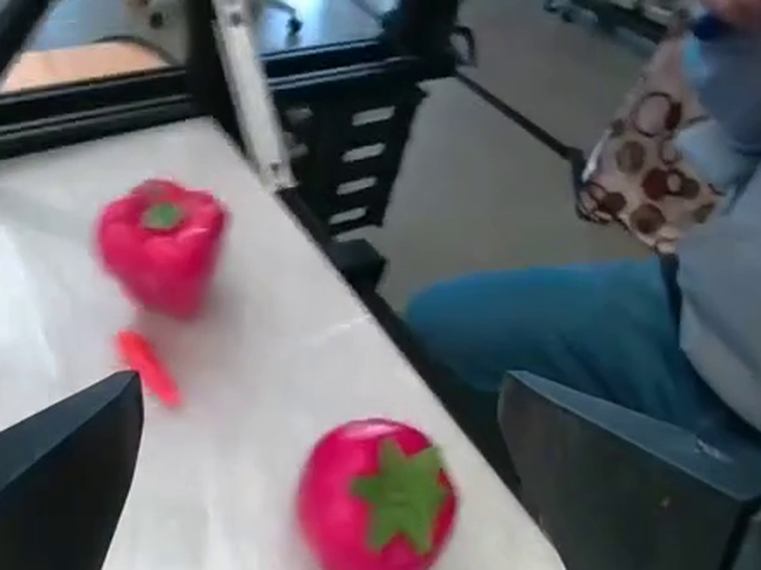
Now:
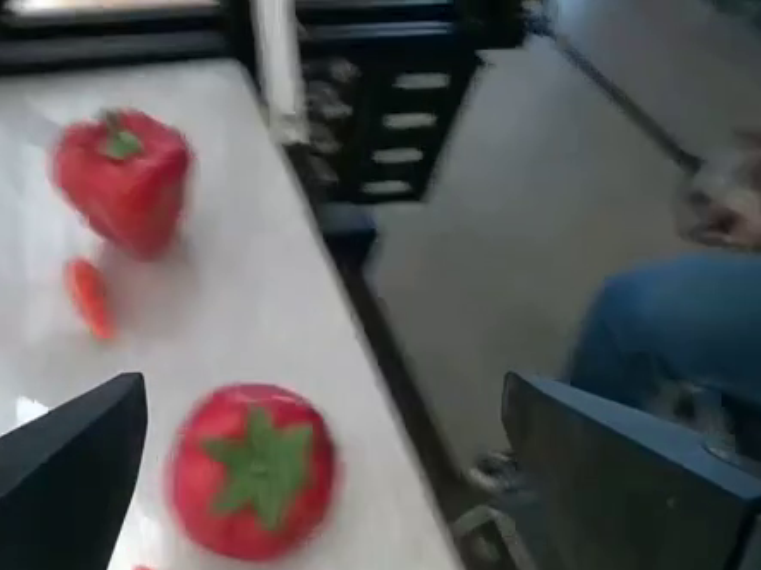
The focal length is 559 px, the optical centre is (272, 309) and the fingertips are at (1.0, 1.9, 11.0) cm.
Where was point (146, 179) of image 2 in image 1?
[197, 244]
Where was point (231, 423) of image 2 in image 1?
[358, 460]
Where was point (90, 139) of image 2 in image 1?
[132, 214]
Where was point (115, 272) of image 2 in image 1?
[160, 336]
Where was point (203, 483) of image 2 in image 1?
[349, 519]
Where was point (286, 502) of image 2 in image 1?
[430, 525]
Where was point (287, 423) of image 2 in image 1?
[417, 450]
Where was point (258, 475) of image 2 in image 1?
[399, 503]
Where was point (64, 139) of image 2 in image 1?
[104, 217]
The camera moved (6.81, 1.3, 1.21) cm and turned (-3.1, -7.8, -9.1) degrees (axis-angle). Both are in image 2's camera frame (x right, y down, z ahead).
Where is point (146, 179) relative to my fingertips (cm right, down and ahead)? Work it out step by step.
Same point in image 1: (197, 244)
Lens distortion: small
With the camera's turn undone = (197, 244) rotated by (3.1, 7.8, 9.1) degrees = (287, 209)
Disparity in x = 287 - 146 = 141 px
Pixels from centre = 287 - 272 = 15 px
Depth = (focal length * move right - pixels from centre * move ahead) / disparity = (559 * 6.81 - 15 * 1.21) / 141 = (3806.79 - 18.15) / 141 = 3788.64 / 141 = 26.9 cm
Right of the camera = (x - centre x) * depth / focal length = (146 - 272) * 26.9 / 559 = -6.1 cm
Down from the camera = (y - centre y) * depth / focal length = (179 - 309) * 26.9 / 559 = -6.3 cm
Offset = (right, down, depth) - fingertips = (-6.1, -6.3, 26.9) - (1.0, 1.9, 11.0) = (-7.1, -8.2, 15.9) cm
Between the fingers? no
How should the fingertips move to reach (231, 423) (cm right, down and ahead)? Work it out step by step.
Same point in image 1: (358, 460)
Lens distortion: small
With the camera's turn undone = (358, 460) rotated by (3.1, 7.8, 9.1) degrees = (413, 450)
Disparity in x = 413 - 231 = 182 px
Pixels from centre = 413 - 272 = 141 px
Depth = (focal length * move right - pixels from centre * move ahead) / disparity = (559 * 6.81 - 141 * 1.21) / 182 = (3806.79 - 170.61) / 182 = 3636.18 / 182 = 20.0 cm
Right of the camera = (x - centre x) * depth / focal length = (231 - 272) * 20.0 / 559 = -1.5 cm
Down from the camera = (y - centre y) * depth / focal length = (423 - 309) * 20.0 / 559 = 4.1 cm
Offset = (right, down, depth) - fingertips = (-1.5, 4.1, 20.0) - (1.0, 1.9, 11.0) = (-2.5, 2.2, 9.0) cm
Between the fingers? no
